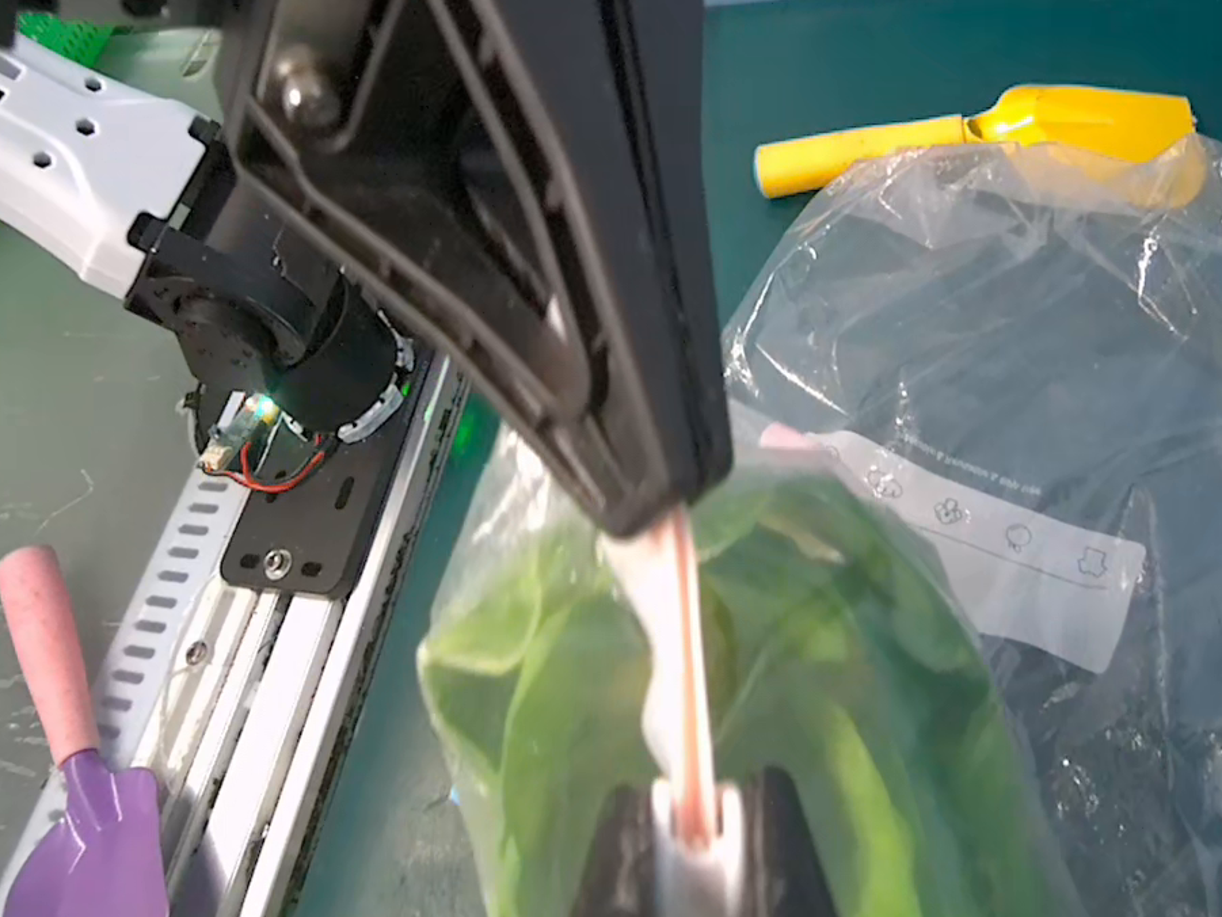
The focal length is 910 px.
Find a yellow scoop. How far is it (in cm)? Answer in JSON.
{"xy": [977, 128], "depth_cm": 46.8}
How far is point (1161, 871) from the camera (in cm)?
28.8
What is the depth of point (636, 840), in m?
0.08
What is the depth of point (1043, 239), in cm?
42.3
